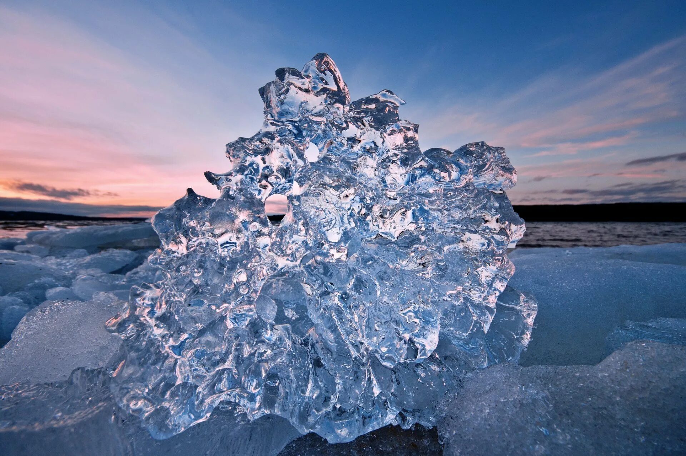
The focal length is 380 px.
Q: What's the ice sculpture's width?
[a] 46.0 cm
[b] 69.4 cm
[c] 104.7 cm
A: [a]
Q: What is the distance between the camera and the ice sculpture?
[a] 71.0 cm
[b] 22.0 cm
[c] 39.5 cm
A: [c]
